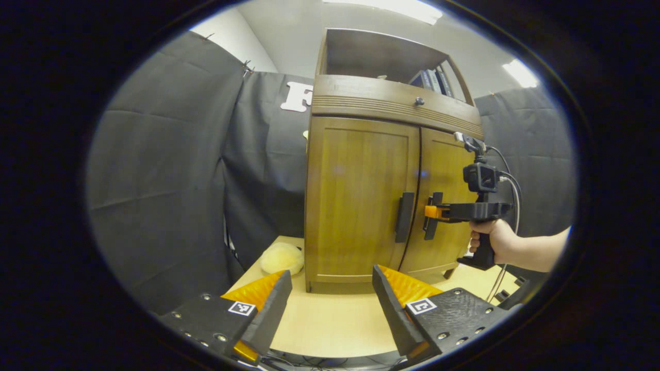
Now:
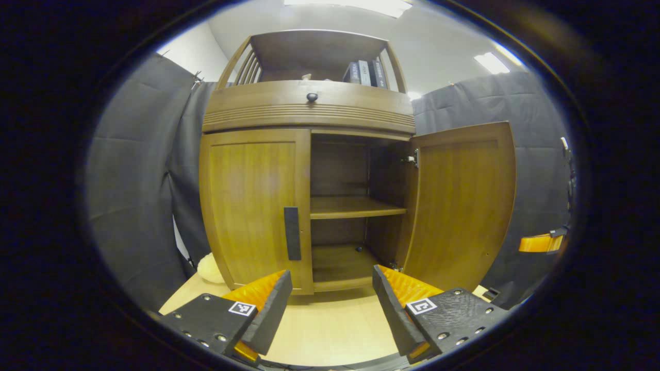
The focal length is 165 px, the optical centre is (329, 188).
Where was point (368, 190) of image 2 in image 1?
hidden
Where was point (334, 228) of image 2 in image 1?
hidden
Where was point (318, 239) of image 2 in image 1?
hidden
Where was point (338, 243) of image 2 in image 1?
hidden
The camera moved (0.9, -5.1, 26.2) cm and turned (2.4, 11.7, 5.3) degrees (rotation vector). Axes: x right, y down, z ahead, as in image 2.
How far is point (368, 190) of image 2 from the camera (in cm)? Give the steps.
Same point in image 1: hidden, so can't triangulate
Estimated depth ≈ 76.4 cm
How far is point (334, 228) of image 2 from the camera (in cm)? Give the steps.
Same point in image 1: hidden, so can't triangulate
Estimated depth ≈ 79.3 cm
